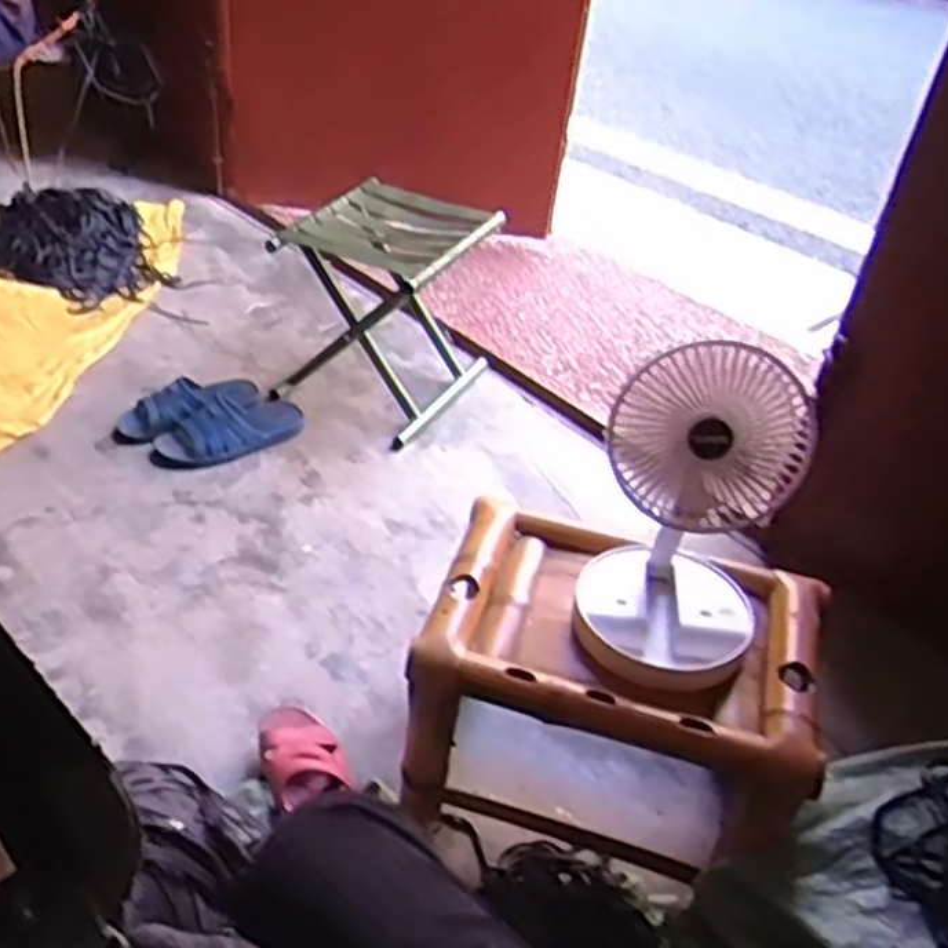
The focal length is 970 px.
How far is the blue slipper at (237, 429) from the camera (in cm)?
153.7
